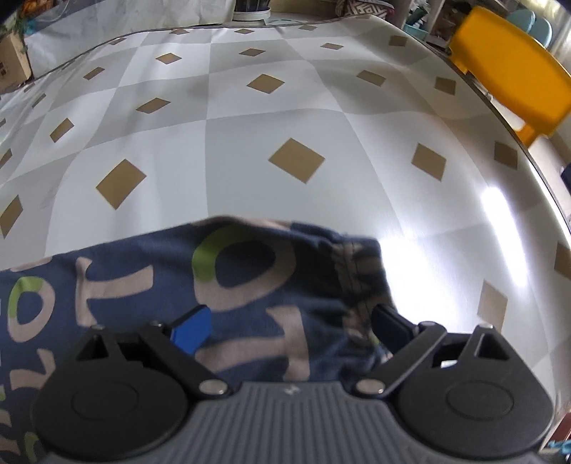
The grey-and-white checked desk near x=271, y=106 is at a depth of twelve inches.
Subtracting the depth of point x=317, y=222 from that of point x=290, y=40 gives ten inches.
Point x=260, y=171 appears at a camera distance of nine inches.
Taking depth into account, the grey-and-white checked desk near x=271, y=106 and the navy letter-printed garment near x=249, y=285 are ten inches apart.
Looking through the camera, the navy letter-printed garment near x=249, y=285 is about seven inches away.
